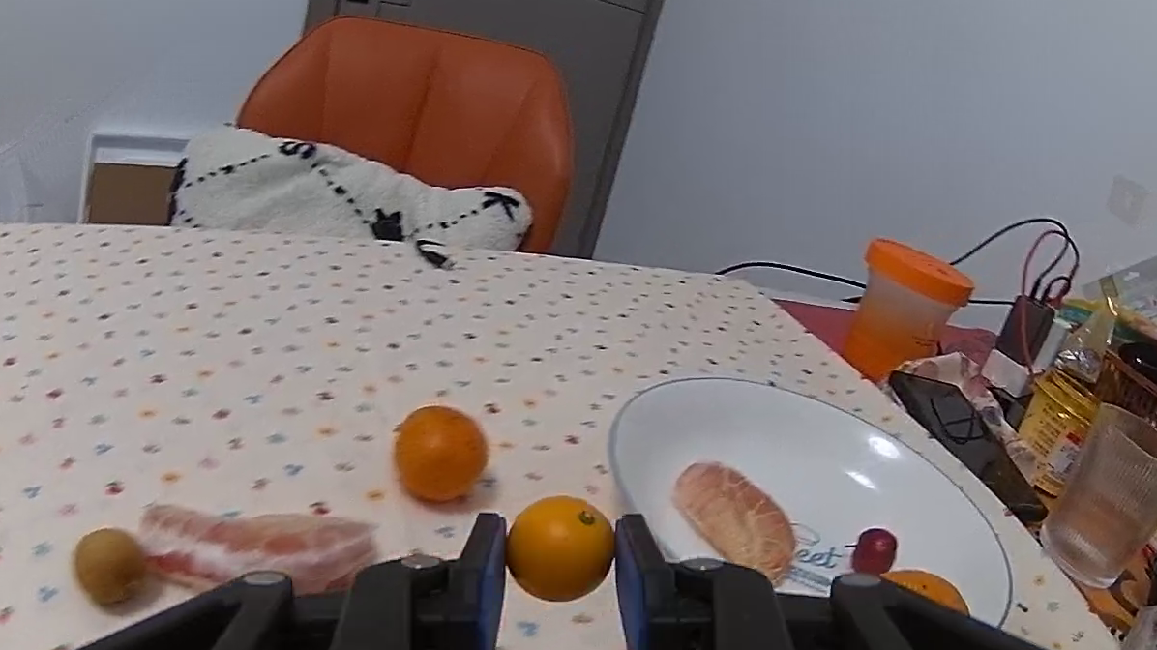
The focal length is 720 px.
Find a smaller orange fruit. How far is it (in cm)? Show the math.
Location: (558, 542)
Opposite edges: (560, 496), (560, 601)
Span in pixels = 601 - 496 = 105 px
Actual span ≈ 2.2 cm
Depth = focal length × actual span / span in pixels = 720 × 2.2 / 105 = 15.1 cm
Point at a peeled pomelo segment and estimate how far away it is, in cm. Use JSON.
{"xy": [197, 550], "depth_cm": 21.7}
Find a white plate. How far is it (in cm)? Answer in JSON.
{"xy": [838, 476], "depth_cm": 37.6}
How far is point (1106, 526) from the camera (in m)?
0.349
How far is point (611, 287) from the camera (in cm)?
59.5
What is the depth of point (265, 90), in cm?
87.7
